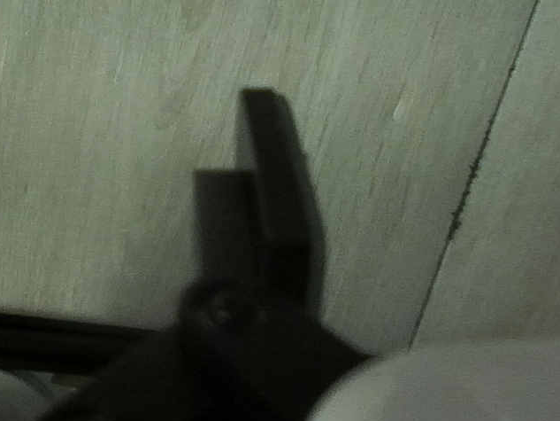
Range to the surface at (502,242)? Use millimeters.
544 millimeters.

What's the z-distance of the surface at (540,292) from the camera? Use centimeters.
56.7 centimeters.

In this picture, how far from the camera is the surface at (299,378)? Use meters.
0.100 meters.

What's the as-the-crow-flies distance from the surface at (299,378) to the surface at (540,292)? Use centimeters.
48.9 centimeters.

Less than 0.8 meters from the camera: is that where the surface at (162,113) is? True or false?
True.

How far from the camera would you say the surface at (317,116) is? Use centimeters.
48.2 centimeters.

